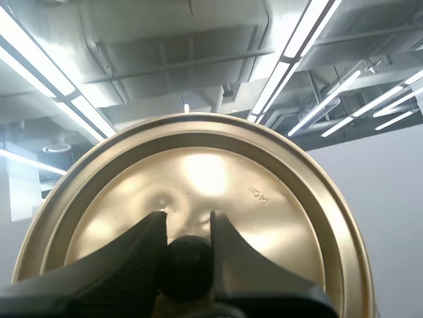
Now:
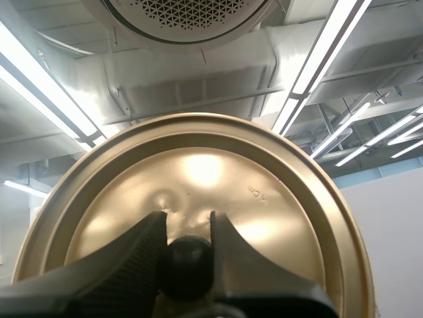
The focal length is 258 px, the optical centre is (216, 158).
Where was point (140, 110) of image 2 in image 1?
[122, 70]
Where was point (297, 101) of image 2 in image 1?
[287, 65]
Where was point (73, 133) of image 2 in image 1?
[48, 92]
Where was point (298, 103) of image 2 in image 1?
[288, 68]
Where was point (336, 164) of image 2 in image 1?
[322, 135]
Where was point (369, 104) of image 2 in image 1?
[359, 72]
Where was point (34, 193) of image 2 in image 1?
[11, 157]
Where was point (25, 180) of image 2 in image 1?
[1, 143]
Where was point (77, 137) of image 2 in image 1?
[53, 96]
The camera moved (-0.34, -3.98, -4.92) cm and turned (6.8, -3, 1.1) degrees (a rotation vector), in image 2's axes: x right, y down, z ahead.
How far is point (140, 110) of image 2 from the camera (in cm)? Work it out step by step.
Same point in image 1: (122, 70)
Lens distortion: small
Corrected for the turn = (122, 70) rotated by (-6.8, 3, -1.1) degrees = (138, 106)
Parallax in y = 106 - 110 = -4 px, too small to triangulate
Estimated depth ~ 229.2 cm
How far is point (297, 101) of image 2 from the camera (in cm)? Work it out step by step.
Same point in image 1: (287, 65)
Lens distortion: small
Corrected for the turn = (287, 65) rotated by (-6.8, 3, -1.1) degrees = (298, 96)
Parallax in y = 96 - 101 = -5 px, too small to triangulate
Estimated depth ~ 242.1 cm
